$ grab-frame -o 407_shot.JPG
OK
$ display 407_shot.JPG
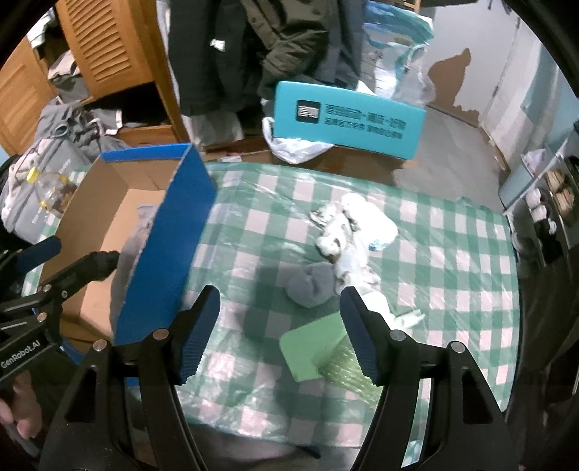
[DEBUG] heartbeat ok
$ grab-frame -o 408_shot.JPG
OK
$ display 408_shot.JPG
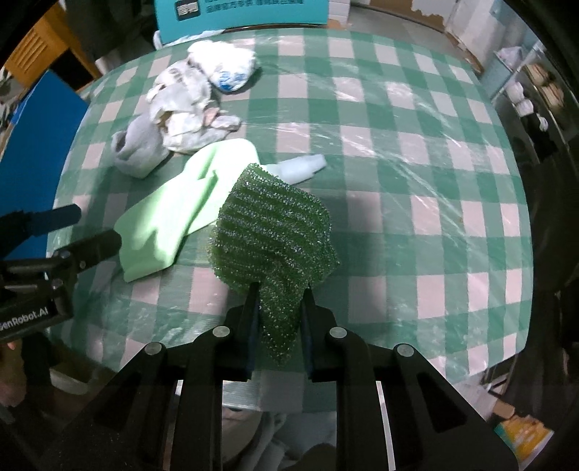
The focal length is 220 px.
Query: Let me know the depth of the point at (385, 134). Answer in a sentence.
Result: I'd estimate 7.2in.
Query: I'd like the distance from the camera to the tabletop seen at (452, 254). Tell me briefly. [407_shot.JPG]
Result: About 11.7in from the camera.
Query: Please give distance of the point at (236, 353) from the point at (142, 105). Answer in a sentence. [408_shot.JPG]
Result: My estimate is 11.3in.
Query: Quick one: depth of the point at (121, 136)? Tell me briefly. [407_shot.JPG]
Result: 29.9in or so.
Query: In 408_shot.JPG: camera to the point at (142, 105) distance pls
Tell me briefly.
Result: Depth: 7.9in.
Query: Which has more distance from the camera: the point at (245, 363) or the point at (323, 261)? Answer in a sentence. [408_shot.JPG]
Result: The more distant is the point at (323, 261).
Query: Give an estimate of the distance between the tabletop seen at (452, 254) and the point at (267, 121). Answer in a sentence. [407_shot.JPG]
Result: That's roughly 18.9in.
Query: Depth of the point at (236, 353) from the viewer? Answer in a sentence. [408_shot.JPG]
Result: It's 2.8in away.
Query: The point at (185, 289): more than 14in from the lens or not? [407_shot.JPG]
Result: Nope.
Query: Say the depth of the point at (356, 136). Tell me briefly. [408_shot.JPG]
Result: Estimated at 7.3in.
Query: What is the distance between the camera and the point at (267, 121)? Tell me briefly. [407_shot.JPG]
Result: About 19.0in from the camera.
